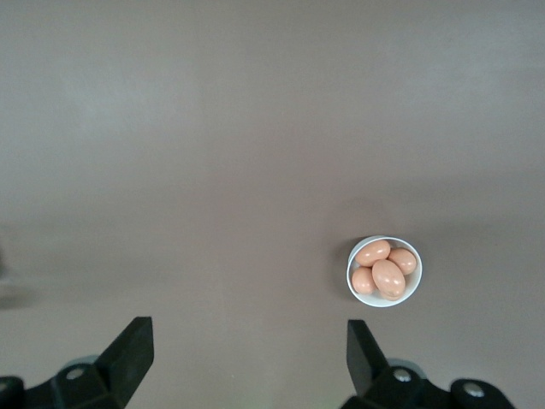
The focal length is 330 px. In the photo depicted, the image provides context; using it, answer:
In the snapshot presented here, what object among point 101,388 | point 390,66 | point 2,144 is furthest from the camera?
point 2,144

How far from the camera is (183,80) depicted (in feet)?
1.633

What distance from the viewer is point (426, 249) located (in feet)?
1.807

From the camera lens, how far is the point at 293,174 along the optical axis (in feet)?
1.728

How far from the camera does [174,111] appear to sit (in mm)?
508

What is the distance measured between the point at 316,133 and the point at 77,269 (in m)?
0.464

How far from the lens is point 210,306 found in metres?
0.580

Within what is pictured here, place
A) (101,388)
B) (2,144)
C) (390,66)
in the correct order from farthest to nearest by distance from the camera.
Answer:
(2,144), (390,66), (101,388)

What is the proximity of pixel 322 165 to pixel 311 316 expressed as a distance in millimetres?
265

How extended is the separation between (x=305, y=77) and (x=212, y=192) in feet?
0.746

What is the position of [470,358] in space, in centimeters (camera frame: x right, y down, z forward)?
(36.1, 28.2, 59.4)

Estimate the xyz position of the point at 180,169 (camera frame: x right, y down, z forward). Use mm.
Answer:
(-146, -55, 528)

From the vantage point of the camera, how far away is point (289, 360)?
1.974ft

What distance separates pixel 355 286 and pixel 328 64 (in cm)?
34.1

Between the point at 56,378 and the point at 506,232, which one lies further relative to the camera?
the point at 506,232

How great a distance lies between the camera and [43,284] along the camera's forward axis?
1.890ft

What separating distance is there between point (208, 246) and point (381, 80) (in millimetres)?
378

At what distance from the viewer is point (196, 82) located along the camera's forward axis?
0.498m

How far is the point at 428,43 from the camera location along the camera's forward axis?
0.481 m

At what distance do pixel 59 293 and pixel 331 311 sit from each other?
0.480 metres

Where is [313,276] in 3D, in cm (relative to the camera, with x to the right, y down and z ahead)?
(7.0, 12.3, 56.5)

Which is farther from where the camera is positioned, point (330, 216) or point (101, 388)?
point (330, 216)

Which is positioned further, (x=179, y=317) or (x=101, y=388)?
(x=179, y=317)
